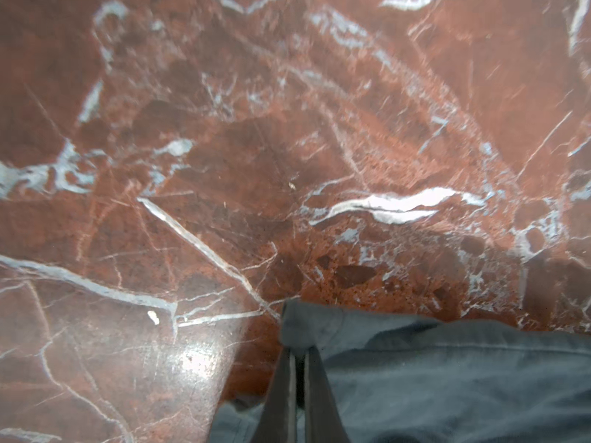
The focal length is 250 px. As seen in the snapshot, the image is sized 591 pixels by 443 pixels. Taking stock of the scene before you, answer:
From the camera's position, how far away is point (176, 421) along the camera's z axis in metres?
0.16

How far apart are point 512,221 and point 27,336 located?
30.6 cm

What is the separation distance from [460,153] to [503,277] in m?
0.10

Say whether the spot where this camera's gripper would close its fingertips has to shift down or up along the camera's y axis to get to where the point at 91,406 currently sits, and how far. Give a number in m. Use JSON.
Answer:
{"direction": "down", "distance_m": 0.049}

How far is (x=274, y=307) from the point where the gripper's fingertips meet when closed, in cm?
6.3

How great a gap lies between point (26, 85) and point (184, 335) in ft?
0.46

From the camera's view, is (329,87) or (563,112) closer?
(329,87)

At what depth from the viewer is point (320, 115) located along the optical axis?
142 millimetres

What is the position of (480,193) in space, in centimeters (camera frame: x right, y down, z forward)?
(12.8, -1.8, 16.5)

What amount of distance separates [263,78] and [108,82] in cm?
7.5

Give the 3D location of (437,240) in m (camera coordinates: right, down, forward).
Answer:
(0.097, 0.012, 0.165)

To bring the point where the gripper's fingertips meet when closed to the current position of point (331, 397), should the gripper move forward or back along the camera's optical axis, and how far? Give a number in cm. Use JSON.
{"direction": "back", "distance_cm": 2.5}

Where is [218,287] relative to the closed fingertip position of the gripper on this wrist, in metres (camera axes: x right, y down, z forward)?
(-0.048, -0.015, 0.054)

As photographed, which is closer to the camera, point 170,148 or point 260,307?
point 170,148

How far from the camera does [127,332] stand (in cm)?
14.4

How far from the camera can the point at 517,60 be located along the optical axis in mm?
154

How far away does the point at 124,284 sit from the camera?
140 millimetres

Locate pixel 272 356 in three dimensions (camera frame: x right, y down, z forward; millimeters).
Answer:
(-15, 80, 160)

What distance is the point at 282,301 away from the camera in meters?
0.15

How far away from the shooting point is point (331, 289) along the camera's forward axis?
0.16 meters

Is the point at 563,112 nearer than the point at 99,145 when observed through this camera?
No

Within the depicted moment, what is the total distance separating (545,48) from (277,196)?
7.82 inches

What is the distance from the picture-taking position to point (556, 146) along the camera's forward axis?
0.553 feet

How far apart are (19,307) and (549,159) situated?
336 mm

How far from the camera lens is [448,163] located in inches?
6.23
